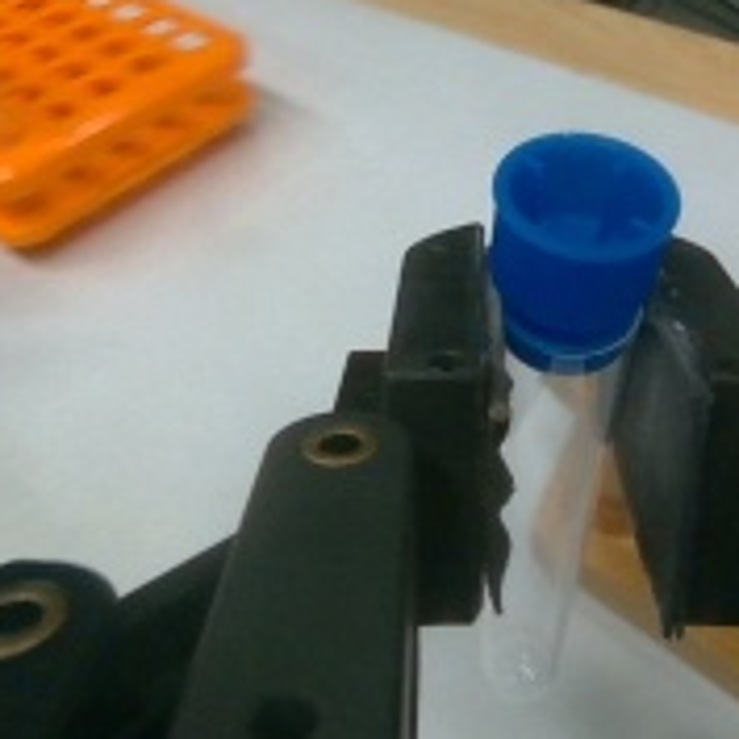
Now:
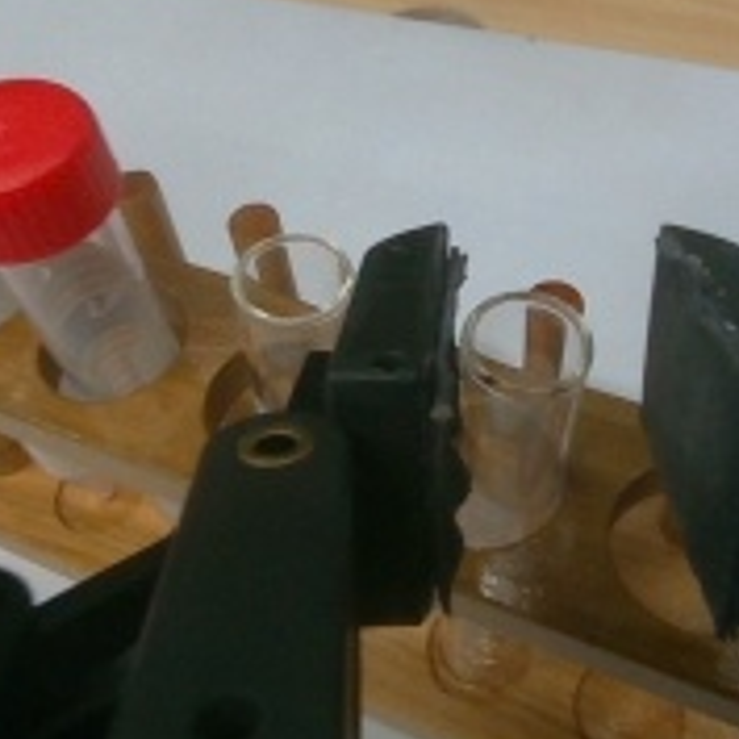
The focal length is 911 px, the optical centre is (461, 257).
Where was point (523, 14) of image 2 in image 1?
out of view
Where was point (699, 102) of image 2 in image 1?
out of view
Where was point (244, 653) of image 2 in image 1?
on the gripper
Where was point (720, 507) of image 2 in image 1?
on the gripper
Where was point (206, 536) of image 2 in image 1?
on the gripper
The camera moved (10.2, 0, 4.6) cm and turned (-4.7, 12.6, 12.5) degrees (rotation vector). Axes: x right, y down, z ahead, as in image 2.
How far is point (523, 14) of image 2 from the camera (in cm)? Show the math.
Same point in image 1: out of view, so can't triangulate
Estimated depth ≈ 37.3 cm
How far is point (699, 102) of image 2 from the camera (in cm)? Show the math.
Same point in image 1: out of view, so can't triangulate
Estimated depth ≈ 30.0 cm
